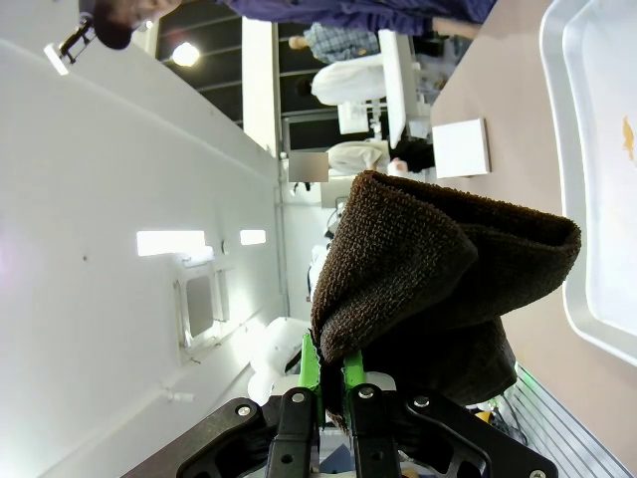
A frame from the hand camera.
pixel (61, 378) depth estimate: 5 feet.
pixel (172, 324) behind pixel (577, 19) (depth): 8 feet.
depth at pixel (235, 199): 13 feet.
sensor-to-pixel (93, 205) distance: 6 feet.
